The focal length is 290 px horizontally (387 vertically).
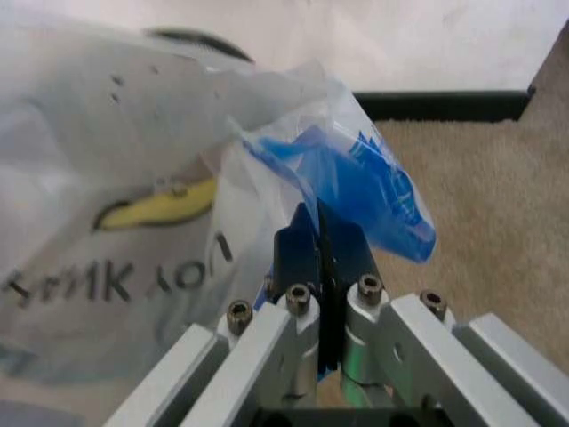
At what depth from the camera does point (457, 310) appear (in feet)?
1.350

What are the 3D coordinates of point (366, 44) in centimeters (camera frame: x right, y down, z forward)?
(14.3, -21.0, 48.0)

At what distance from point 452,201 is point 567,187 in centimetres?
19.6

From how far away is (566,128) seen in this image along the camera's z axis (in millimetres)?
542

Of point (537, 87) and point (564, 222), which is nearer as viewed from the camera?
point (564, 222)

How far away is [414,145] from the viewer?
551 mm

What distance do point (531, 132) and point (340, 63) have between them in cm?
38.2

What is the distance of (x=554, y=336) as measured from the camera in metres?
0.385

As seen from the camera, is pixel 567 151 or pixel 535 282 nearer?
pixel 535 282

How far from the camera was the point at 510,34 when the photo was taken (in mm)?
459

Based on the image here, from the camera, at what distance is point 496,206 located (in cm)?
48.1

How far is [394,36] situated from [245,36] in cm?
24.4

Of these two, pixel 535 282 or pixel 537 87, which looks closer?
pixel 535 282

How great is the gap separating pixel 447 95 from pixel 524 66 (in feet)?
0.396

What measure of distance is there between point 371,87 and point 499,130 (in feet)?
0.855

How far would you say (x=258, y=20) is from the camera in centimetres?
46.4

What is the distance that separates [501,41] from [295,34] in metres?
0.337

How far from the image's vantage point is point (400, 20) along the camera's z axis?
45.2 centimetres

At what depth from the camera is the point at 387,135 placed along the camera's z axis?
1.847 feet

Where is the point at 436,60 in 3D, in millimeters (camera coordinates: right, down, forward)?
(268, -197, 495)

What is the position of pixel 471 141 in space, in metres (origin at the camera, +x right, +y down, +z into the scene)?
(0.362, -0.101, 0.543)
